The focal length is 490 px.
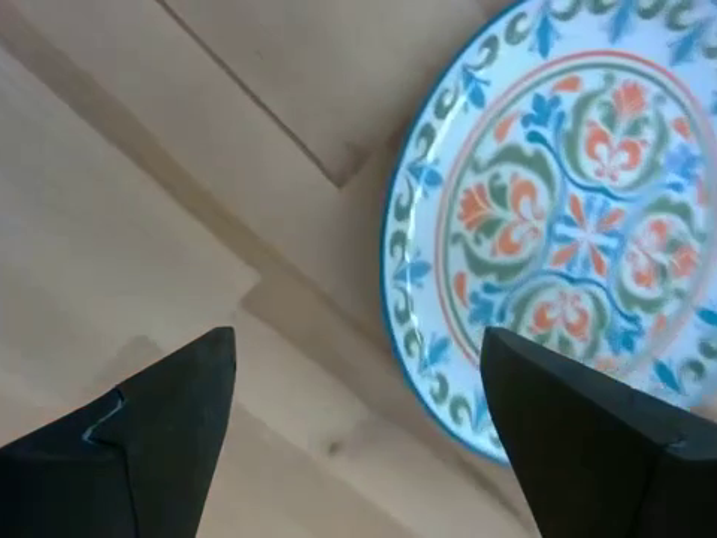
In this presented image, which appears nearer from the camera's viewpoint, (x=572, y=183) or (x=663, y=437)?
(x=663, y=437)

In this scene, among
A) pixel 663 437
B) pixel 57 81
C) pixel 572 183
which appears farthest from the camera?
pixel 572 183

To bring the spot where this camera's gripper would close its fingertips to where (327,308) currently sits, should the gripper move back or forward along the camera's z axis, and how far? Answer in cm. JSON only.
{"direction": "forward", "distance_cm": 8.2}

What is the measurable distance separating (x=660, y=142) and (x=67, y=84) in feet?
0.794

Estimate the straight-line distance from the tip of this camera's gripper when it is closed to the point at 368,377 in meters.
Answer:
0.097

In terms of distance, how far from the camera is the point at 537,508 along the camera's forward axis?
87mm

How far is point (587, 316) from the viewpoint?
0.761 feet

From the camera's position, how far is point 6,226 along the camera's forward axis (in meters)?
0.150

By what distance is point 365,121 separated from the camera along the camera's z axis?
182mm

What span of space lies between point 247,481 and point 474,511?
112mm

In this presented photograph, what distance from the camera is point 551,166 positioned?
21.0 cm

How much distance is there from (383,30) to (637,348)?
0.192 metres

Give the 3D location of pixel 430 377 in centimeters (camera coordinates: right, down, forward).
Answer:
(2.9, 4.3, 19.6)

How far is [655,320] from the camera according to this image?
24.7 cm

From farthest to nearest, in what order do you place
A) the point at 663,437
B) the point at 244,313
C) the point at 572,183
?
the point at 572,183, the point at 244,313, the point at 663,437

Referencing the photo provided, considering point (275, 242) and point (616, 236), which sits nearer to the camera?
point (275, 242)

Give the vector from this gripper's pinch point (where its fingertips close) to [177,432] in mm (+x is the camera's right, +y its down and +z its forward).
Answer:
(-31, 7, -39)

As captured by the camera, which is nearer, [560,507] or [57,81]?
[560,507]

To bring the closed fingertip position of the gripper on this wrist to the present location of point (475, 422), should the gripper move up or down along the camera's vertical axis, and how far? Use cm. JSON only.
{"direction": "down", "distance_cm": 4.7}

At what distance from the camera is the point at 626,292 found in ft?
0.777

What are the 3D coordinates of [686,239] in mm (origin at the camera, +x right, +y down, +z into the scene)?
(158, -14, 243)

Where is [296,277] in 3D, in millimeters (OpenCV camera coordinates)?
(-24, 3, 185)

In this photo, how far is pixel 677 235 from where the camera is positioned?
24.1 cm

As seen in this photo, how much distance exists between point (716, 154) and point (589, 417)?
22.6 centimetres

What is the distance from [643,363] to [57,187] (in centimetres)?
26.8

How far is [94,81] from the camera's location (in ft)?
0.495

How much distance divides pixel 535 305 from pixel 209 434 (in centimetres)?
17.2
